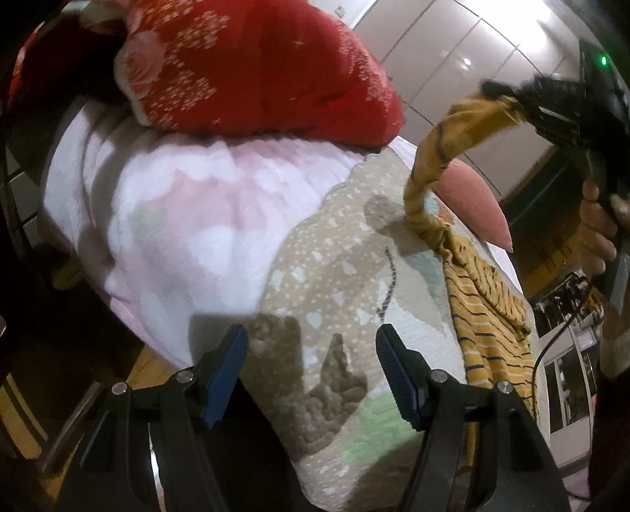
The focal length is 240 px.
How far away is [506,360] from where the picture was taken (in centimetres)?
30.4

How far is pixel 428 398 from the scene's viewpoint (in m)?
0.067

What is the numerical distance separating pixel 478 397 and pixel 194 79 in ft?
0.909

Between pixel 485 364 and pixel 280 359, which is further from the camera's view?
pixel 485 364

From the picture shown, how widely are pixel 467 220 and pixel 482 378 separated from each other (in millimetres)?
598

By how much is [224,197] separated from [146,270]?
9.7cm

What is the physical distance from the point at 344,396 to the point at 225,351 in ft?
0.387

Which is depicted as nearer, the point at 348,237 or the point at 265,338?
the point at 265,338

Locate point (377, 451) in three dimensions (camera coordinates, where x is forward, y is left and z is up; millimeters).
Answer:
(156, -56, -164)

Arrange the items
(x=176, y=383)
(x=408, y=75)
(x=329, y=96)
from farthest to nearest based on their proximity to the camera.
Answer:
(x=408, y=75) > (x=329, y=96) > (x=176, y=383)

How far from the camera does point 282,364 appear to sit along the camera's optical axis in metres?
0.155

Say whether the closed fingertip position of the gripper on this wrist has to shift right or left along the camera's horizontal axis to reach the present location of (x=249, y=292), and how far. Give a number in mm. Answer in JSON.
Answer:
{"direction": "left", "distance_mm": 47}

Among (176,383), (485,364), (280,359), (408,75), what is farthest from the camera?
(408,75)

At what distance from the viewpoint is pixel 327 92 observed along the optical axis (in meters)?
0.311

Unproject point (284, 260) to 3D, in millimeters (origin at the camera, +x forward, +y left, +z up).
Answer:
(191, 23, 2)

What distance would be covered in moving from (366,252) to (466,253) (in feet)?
0.899

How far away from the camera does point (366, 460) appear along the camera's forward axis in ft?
0.494

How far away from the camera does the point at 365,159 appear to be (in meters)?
0.494

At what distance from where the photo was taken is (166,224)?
0.165 meters

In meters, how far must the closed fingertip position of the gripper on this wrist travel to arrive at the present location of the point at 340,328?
0.059

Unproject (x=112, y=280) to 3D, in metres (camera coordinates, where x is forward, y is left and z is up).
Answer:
(0.215, 0.243, -0.022)

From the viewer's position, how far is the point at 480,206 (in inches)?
23.73

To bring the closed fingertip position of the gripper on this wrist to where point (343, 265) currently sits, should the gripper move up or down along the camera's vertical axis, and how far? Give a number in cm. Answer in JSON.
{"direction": "up", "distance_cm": 3.2}

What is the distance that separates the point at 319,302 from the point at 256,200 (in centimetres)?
11.1

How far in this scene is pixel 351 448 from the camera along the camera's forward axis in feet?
0.504

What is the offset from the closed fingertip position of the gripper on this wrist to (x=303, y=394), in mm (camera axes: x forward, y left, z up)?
(23, 7, -60)

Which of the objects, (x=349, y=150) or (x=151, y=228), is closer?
(x=151, y=228)
